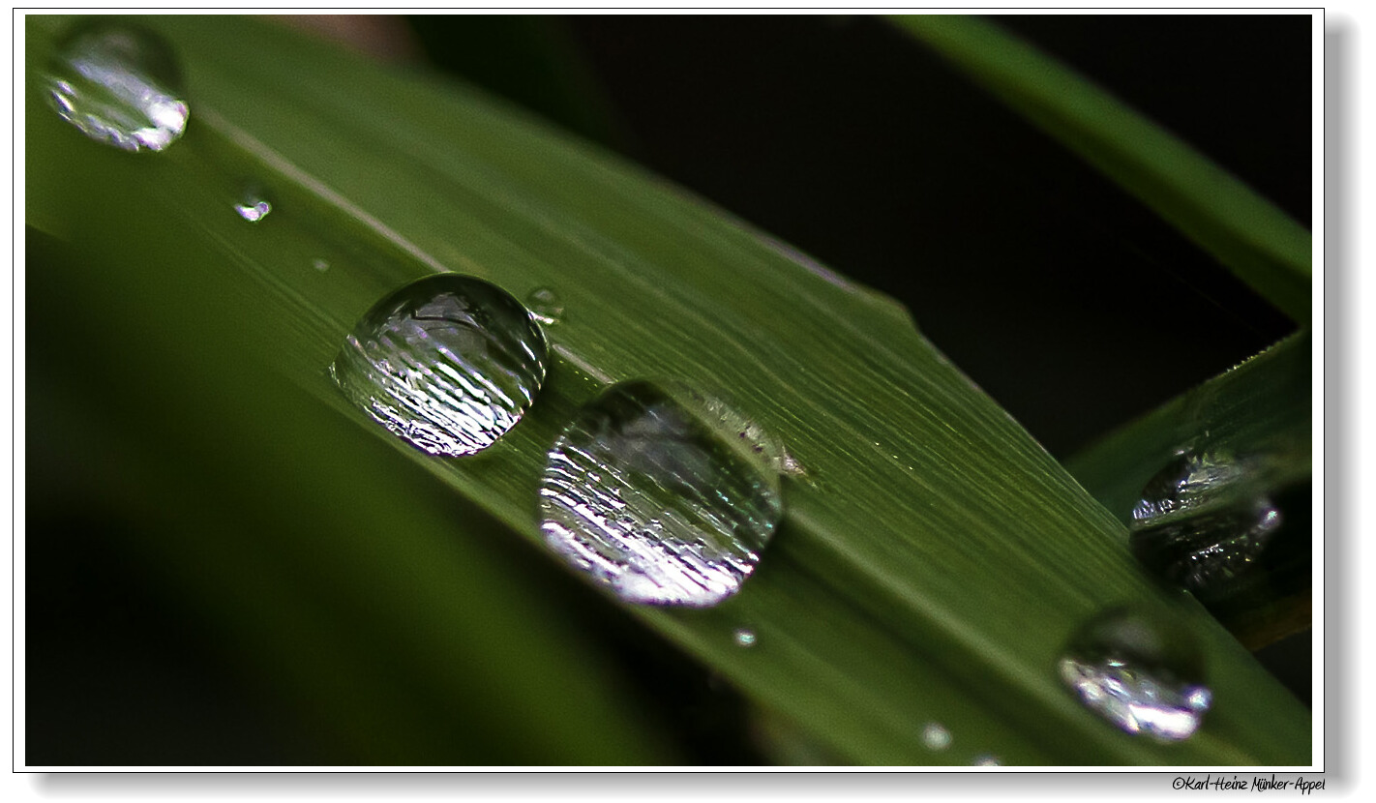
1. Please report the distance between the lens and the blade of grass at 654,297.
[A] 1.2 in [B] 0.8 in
[B]
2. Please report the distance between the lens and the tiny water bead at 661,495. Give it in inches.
0.7 in
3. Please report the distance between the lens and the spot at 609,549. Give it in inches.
0.7 in
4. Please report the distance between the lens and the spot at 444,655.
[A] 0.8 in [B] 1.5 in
[A]
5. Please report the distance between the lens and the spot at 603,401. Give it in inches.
0.7 in
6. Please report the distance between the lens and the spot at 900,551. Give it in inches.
0.7 in
